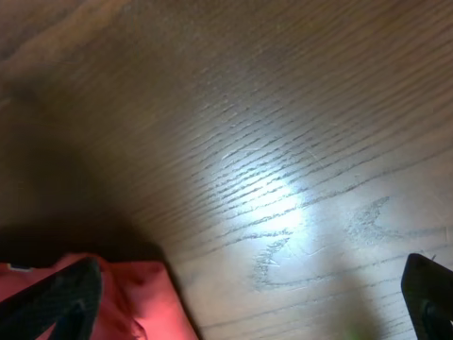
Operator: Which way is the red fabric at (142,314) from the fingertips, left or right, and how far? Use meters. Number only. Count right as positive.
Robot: -0.086
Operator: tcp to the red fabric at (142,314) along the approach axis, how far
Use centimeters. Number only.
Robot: 10.0
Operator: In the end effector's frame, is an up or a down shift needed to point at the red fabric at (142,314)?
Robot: down
